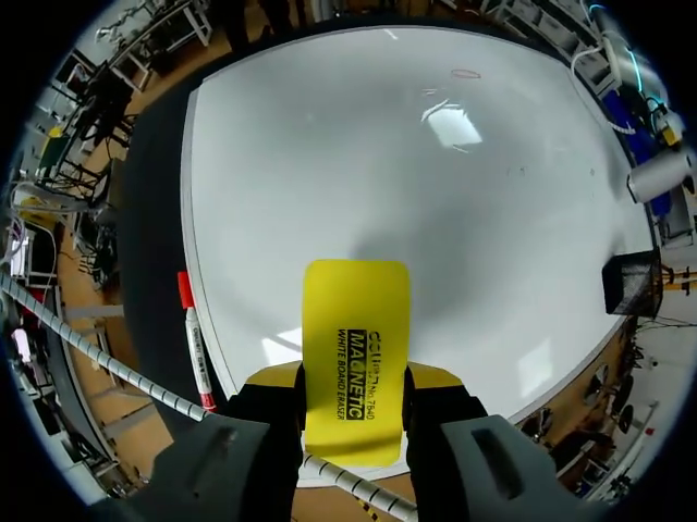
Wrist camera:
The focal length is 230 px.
What's the camera's distance to the eraser located at (355, 348), in inches? Leave out the unit. 3.5
Is it the case that the point at (502, 372) is closer to the camera than the point at (222, 141)? Yes
Tell me the distance between the camera and the marker located at (193, 337). [inches] Leave out the unit. 7.1
What's the camera depth reading for the point at (395, 363), in inches? Leave out the unit. 3.5
I want the one farther from the camera, the point at (216, 188) or the point at (320, 298). point at (216, 188)
What's the camera's distance to the point at (234, 289), in inches? Leave out the unit. 7.3
How far is the point at (548, 237) from where the picture was taken, in inches? Leave out the unit. 7.2
